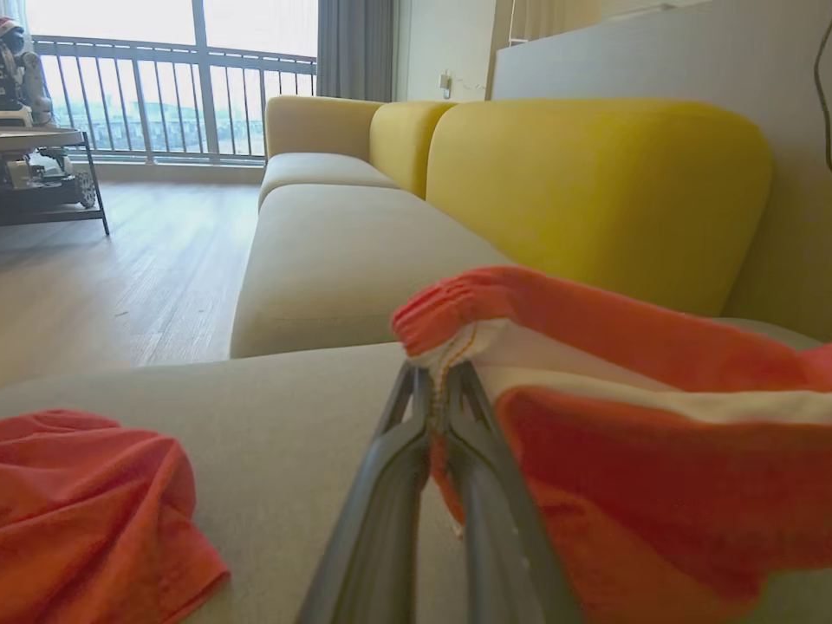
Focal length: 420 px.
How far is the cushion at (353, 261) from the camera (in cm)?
87.9
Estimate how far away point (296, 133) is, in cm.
263.4
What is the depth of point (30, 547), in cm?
18.3
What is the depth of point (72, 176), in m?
2.314
